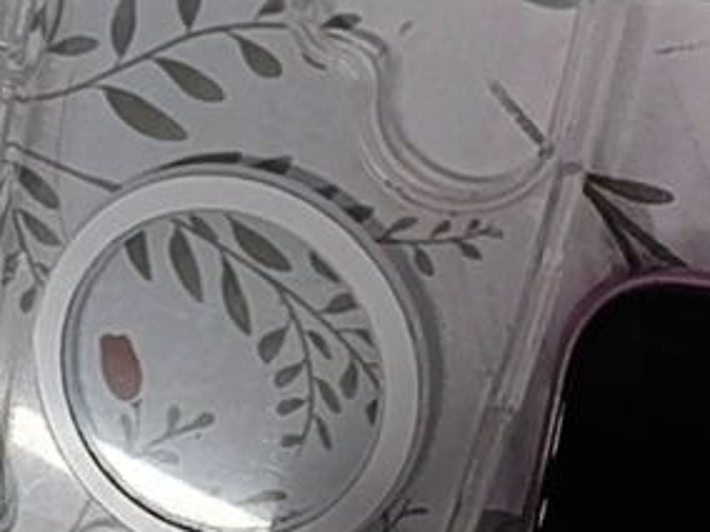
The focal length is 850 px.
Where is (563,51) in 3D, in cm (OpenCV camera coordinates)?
(2.6, -2.6, 10.0)

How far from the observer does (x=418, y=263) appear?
106mm

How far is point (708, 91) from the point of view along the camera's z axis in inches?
3.83

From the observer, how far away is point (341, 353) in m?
0.110

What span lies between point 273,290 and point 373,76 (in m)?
0.030

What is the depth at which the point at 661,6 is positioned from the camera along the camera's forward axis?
0.318ft

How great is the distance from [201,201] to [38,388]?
0.038 meters

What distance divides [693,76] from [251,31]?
5.6 cm

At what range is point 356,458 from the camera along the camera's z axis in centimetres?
11.1

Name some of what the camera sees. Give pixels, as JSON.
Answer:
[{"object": "clear plastic phone case", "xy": [273, 266]}]

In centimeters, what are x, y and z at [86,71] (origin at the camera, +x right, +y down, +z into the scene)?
(-3.7, -2.7, 11.1)

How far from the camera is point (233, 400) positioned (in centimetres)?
11.3

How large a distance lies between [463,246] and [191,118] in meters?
0.039

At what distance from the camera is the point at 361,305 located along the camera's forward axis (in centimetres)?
10.8

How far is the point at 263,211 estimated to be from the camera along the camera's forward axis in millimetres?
109
